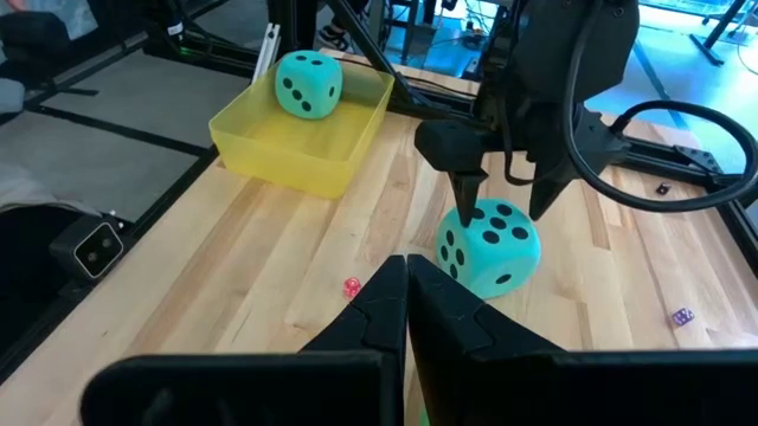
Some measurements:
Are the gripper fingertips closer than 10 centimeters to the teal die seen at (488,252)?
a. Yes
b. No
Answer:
b
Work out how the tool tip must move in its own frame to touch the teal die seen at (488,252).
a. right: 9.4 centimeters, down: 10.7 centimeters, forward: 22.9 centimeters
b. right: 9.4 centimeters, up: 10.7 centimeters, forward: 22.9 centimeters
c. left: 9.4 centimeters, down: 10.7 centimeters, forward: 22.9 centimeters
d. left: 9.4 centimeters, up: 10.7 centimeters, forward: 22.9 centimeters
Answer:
a
